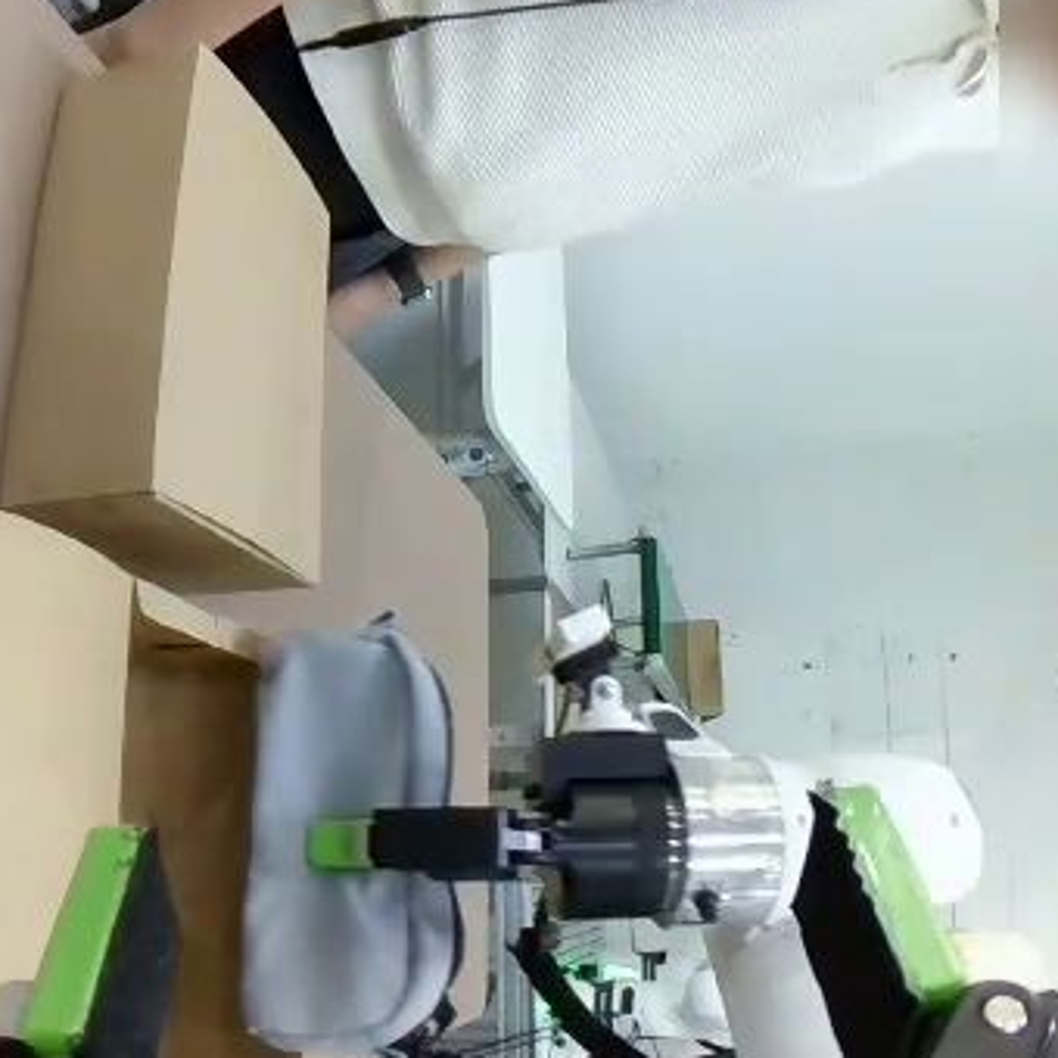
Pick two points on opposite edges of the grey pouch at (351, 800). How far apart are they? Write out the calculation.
Real size: about 19.8 cm
Endpoints: (351, 633), (351, 1050)
Size in pixels = 1050 - 633 = 417 px
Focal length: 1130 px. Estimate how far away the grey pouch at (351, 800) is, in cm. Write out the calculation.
Distance = focal length * real size / size in pixels = 1130 * 19.8 / 417 = 53.7 cm
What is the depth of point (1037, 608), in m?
3.591
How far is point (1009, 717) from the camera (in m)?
3.490
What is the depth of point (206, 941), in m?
0.583
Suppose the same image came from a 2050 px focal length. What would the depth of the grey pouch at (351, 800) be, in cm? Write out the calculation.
Distance = focal length * real size / size in pixels = 2050 * 19.8 / 417 = 97.3 cm
